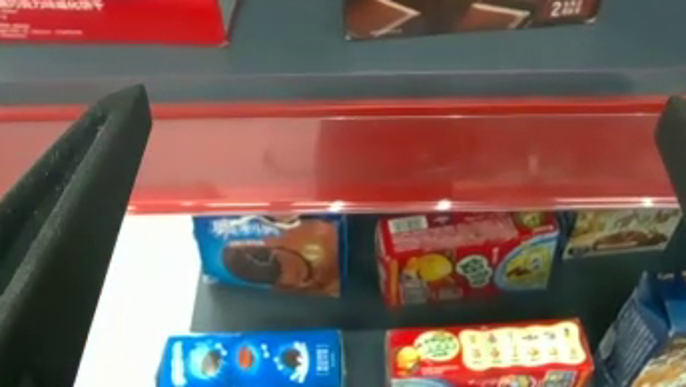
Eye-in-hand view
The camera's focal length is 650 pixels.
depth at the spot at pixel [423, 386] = 45.5 cm
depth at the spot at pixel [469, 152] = 20.8 cm
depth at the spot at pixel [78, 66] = 21.7 cm
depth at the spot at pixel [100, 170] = 10.4 cm
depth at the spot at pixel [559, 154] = 20.7 cm
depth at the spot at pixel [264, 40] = 22.0 cm
